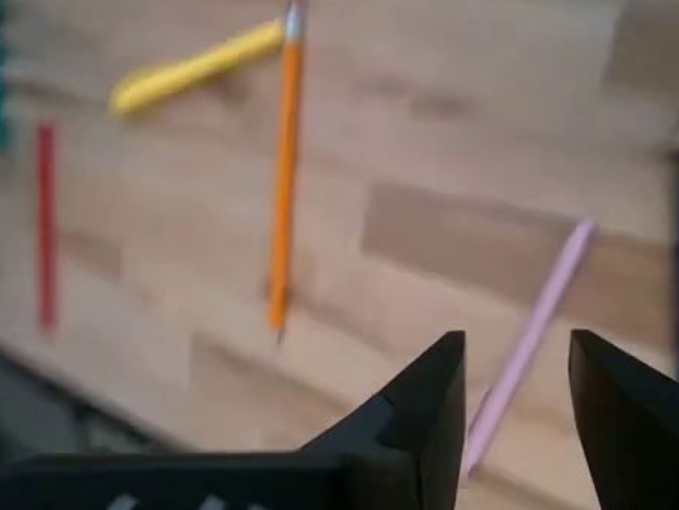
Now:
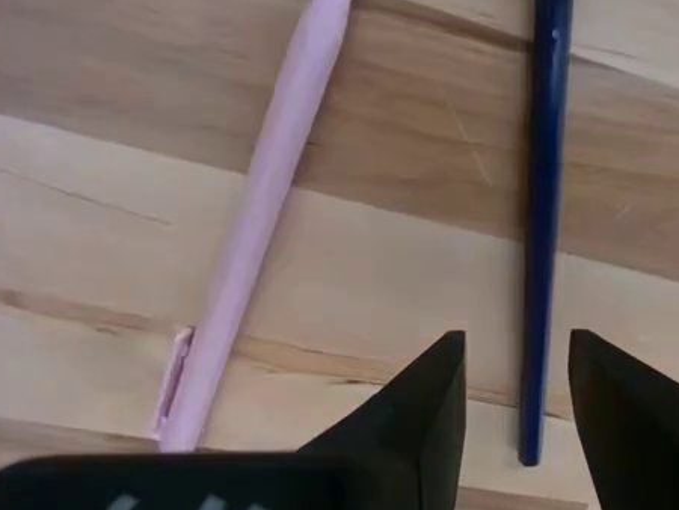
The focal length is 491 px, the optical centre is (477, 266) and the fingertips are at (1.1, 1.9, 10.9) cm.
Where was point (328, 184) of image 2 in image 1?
[569, 318]
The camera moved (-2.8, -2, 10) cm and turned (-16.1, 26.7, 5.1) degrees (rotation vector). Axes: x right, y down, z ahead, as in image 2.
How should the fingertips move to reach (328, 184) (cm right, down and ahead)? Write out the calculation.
Match in image 1: (569, 318)
Lens distortion: small
Corrected for the turn = (569, 318) rotated by (16.1, -26.7, -5.1) degrees = (332, 178)
Disparity in y = 178 - 184 = -6 px, too small to triangulate
Estimated depth ≈ 11.5 cm
Right of the camera = (x - centre x) · depth / focal length = (328 - 477) · 11.5 / 491 = -3.5 cm
Down from the camera = (y - centre y) · depth / focal length = (184 - 266) · 11.5 / 491 = -1.9 cm
From the fingertips = (right, down, depth) - fingertips = (-3.5, -1.9, 11.5) - (1.1, 1.9, 10.9) = (-4.6, -3.8, 0.6) cm
Is that point where the fingertips would close? no
